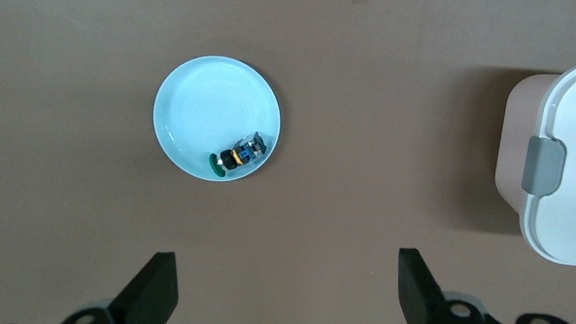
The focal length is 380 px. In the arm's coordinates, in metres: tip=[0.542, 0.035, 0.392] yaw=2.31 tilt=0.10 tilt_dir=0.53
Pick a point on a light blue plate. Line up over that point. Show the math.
Light blue plate: pixel (215, 100)
Going straight down, the gripper lands at: (312, 106)
Gap right in the image: about -0.145 m
Gap up in the image: about 0.012 m
Image right, in the arm's axes = (cos(yaw), sin(yaw)) = (cos(2.31), sin(2.31)) = (-0.674, 0.739)
Image up, in the arm's axes = (-sin(yaw), cos(yaw)) = (-0.739, -0.674)
Move = gap right * image right + gap up * image up = -0.145 * (-0.674, 0.739) + 0.012 * (-0.739, -0.674) = (0.089, -0.115) m
Goal = tip + move = (0.542, 0.035) + (0.089, -0.115) = (0.631, -0.080) m
Distance to move = sqrt(0.089^2 + (-0.115)^2) = 0.145 m
Already lined up (within 0.02 m)? 0.145 >= 0.02, so no
